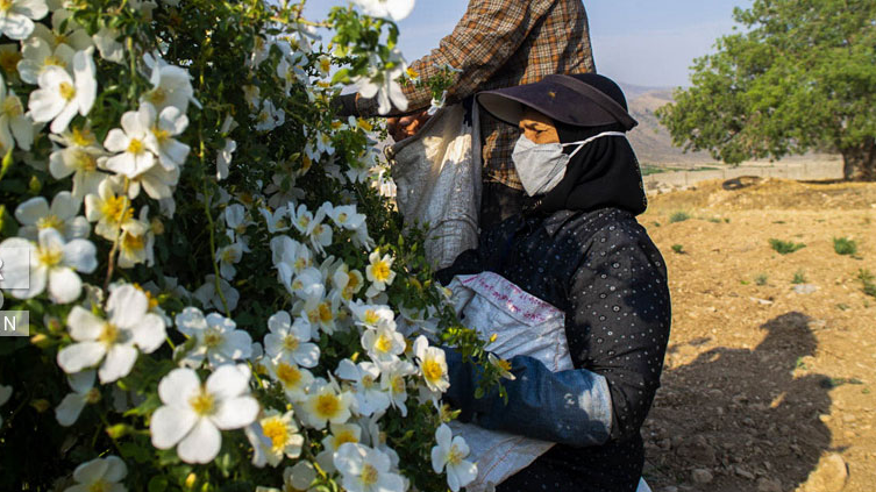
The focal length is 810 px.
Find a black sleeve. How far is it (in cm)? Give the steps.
Position in the image: (621, 319)
Opposite edges: (614, 221), (626, 437)
Size in pixels = √((626 − 614)² + (437 − 221)²) = 216 px
Actual size ≈ 35.1 cm
Distance = focal length × actual size ÷ size in pixels = 810 × 35.1 ÷ 216 = 131.6 cm
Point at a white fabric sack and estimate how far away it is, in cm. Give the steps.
Position in the image: (441, 182)
Opposite edges: (441, 108), (442, 266)
Size in pixels = √((442 − 441)² + (266 − 108)²) = 158 px
Actual size ≈ 31.1 cm
Distance = focal length × actual size ÷ size in pixels = 810 × 31.1 ÷ 158 = 159.4 cm
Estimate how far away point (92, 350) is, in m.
0.726
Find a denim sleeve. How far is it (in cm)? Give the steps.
Position in the image: (535, 401)
Opposite edges: (450, 386), (611, 415)
Size in pixels = √((611 − 450)² + (415 − 386)²) = 164 px
Actual size ≈ 24.6 cm
Distance = focal length × actual size ÷ size in pixels = 810 × 24.6 ÷ 164 = 121.5 cm
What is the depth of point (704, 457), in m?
2.294
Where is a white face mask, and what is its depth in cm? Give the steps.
Position in the image: (546, 162)
Opposite edges: (519, 173), (620, 132)
Size in pixels = √((620 − 519)² + (173 − 132)²) = 109 px
Actual size ≈ 19.7 cm
Distance = focal length × actual size ÷ size in pixels = 810 × 19.7 ÷ 109 = 146.4 cm
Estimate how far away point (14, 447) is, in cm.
85.3
